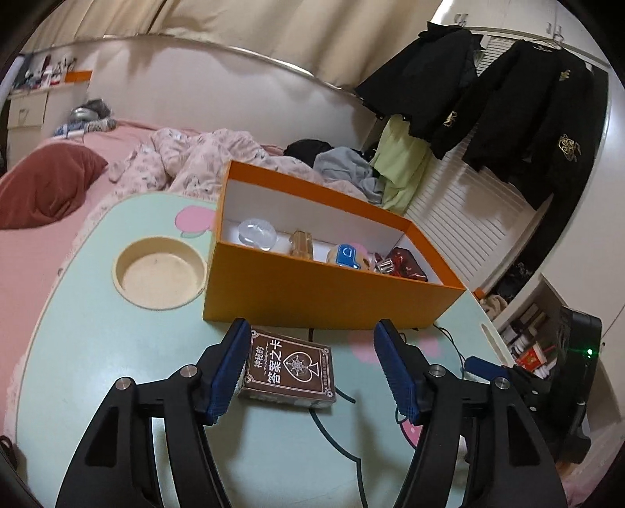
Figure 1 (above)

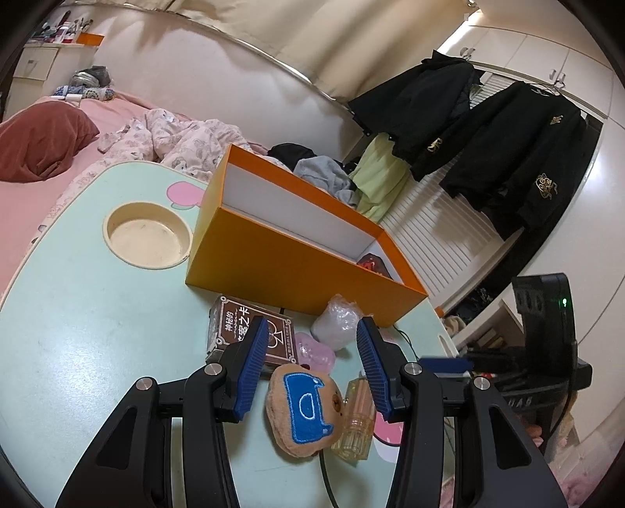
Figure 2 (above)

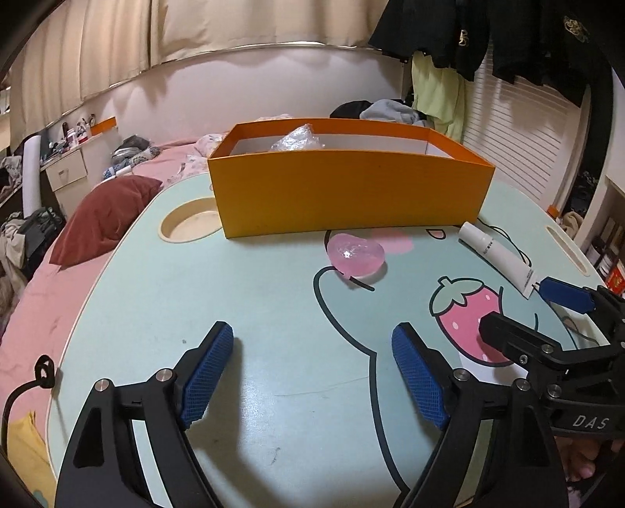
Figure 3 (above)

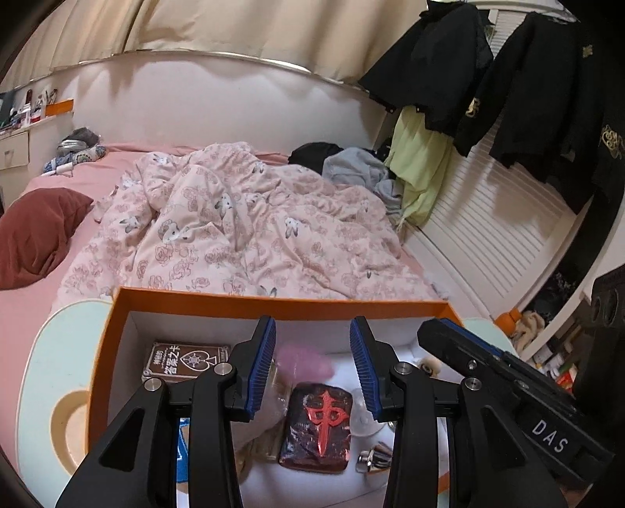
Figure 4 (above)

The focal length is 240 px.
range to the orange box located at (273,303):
13.5 cm.
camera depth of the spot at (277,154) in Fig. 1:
128.0 cm.
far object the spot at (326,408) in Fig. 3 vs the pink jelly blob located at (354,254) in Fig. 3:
The pink jelly blob located at (354,254) in Fig. 3.
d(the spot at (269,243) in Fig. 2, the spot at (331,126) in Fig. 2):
152.1 cm.
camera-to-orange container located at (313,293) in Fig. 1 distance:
15.3 cm.
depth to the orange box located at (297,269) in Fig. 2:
17.0 cm.
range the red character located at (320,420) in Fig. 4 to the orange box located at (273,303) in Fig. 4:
7.5 cm.
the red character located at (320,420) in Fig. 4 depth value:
11.6 cm.
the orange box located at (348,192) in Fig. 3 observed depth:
16.9 cm.
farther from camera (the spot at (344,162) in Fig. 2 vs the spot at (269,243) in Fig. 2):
The spot at (344,162) in Fig. 2.
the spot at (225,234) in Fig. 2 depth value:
13.7 cm.
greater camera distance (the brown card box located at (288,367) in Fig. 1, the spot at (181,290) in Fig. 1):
The spot at (181,290) in Fig. 1.
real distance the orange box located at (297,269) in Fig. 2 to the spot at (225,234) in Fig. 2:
5.7 cm.
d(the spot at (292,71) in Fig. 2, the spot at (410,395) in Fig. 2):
148.5 cm.
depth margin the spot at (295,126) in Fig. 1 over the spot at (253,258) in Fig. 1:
117.3 cm.
